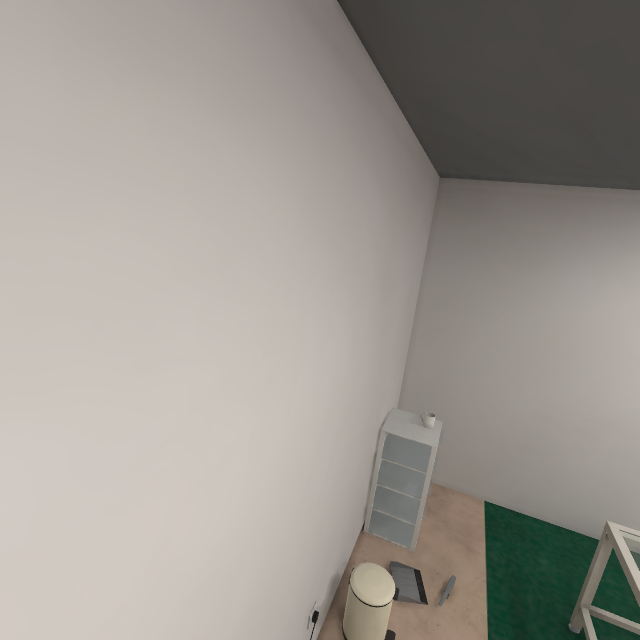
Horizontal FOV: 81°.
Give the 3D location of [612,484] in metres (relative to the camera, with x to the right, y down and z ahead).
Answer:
(2.309, 1.299, 2.941)

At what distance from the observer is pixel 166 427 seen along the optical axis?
576 mm

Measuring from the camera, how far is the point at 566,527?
123.35 inches

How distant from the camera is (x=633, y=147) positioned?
5.254 feet

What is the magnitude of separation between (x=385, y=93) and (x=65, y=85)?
1.150 meters

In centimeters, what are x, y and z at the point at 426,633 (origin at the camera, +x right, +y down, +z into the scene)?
(62.2, 183.1, 217.5)

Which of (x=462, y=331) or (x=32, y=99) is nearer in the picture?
(x=32, y=99)

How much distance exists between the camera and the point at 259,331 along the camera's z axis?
0.785 metres

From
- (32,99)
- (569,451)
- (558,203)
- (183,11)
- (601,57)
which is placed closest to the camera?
(32,99)

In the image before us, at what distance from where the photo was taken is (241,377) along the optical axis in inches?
29.70

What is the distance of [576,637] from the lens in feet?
7.394

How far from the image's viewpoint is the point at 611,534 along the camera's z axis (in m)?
2.053

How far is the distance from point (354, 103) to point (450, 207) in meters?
2.238

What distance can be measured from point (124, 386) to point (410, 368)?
3.121 meters

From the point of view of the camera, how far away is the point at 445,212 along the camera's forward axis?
3034 mm

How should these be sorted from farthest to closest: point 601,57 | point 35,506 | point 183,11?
point 601,57 → point 183,11 → point 35,506

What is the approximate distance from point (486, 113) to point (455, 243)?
172.6 centimetres

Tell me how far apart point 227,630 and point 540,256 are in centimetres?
297.8

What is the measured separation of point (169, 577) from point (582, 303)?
10.302 feet

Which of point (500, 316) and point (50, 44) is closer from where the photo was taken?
point (50, 44)

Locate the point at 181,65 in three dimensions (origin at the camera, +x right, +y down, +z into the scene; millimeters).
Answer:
(-174, -319, 467)

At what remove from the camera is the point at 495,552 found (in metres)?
2.806

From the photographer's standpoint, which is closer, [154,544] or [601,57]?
[154,544]
